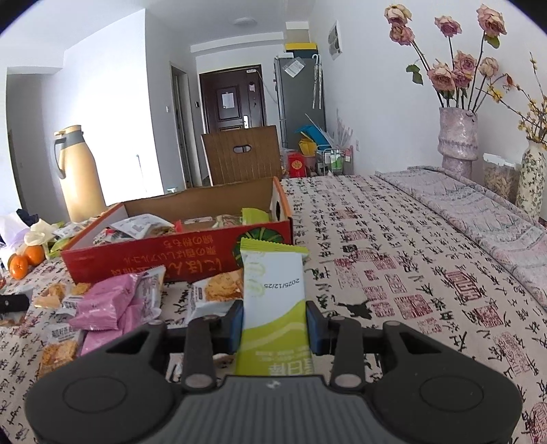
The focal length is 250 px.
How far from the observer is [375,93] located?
130.5cm

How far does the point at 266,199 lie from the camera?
1.604ft

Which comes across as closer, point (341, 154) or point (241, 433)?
point (241, 433)

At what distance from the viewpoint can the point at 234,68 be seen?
12.642 feet

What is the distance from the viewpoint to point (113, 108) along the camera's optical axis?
7.241 ft

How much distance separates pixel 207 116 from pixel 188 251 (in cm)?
486.7

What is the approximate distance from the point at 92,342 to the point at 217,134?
1.214 metres

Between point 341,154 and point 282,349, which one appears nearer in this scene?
point 282,349

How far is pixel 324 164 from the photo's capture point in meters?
2.042

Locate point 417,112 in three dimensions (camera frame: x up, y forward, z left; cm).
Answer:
(61.4, 90.7, -65.3)

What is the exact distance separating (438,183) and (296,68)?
2.779 m

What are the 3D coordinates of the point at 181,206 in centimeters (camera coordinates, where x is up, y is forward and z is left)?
(8.1, 48.0, 18.7)

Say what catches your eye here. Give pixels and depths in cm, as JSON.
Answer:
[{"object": "folded cloth", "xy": [479, 212], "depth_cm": 40.6}, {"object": "loose pink packets", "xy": [116, 301], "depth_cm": 21.4}, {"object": "green-and-white snack packet", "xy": [274, 294], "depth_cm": 13.7}, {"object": "cracker packet", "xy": [214, 294], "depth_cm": 25.8}, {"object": "red box", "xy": [178, 253], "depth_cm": 27.8}]

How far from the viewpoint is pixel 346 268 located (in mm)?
305

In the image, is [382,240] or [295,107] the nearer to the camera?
[382,240]

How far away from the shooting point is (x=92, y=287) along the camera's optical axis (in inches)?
9.48

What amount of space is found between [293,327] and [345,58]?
2.282 m

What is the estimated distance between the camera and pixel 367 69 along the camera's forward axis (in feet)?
4.308
